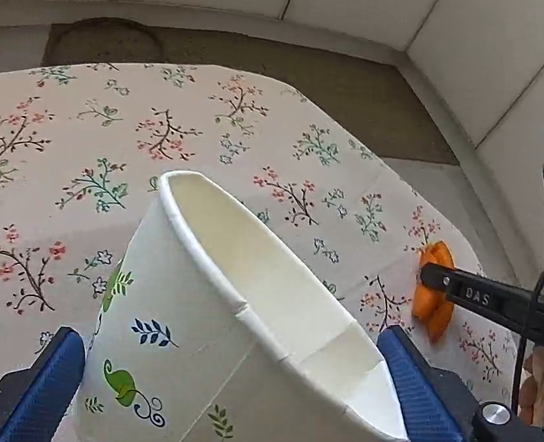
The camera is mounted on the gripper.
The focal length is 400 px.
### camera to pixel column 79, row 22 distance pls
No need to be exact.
76 centimeters

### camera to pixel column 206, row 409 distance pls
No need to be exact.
8 centimeters

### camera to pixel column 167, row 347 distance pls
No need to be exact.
8 centimeters

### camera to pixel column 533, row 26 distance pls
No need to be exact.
67 centimeters

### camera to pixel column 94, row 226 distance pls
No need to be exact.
24 centimeters

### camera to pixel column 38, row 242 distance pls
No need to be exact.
22 centimeters

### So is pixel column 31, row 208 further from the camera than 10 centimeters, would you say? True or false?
true

